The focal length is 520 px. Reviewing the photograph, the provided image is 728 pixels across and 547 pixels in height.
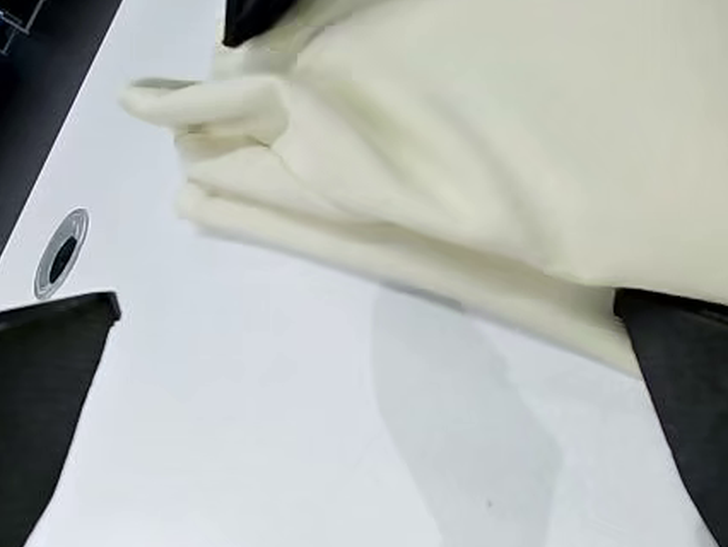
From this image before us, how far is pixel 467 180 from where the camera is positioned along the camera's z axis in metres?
0.095

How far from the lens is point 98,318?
97mm

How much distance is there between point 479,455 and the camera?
0.114 meters

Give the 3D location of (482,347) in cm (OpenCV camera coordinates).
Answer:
(2.9, 1.8, 12.5)

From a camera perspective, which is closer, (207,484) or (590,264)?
(590,264)

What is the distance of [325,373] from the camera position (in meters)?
0.157

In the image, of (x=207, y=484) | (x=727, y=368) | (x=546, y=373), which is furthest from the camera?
(x=207, y=484)

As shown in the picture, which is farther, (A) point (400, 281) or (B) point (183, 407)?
(B) point (183, 407)

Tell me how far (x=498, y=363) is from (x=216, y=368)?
0.116 metres

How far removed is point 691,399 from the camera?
68mm

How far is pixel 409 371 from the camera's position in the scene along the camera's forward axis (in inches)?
5.39

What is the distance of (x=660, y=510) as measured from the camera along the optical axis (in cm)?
8.8

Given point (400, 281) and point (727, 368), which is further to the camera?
point (400, 281)

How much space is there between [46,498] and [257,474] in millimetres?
84

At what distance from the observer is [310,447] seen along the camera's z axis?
149 millimetres

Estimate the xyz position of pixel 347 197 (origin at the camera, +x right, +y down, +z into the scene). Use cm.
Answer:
(-0.4, -1.8, 12.5)

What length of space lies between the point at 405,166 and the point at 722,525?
0.268ft

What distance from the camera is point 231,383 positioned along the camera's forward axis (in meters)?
0.186

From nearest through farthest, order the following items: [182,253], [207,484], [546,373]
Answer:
[546,373] < [207,484] < [182,253]

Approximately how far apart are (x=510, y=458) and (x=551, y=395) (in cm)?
1.6

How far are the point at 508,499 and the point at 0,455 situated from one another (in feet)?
0.291

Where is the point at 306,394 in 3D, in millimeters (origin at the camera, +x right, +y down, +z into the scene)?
(-18, 37, 159)

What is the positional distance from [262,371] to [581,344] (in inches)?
4.46
